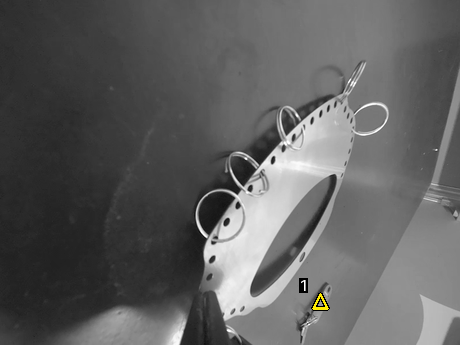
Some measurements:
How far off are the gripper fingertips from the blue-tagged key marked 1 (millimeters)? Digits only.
212
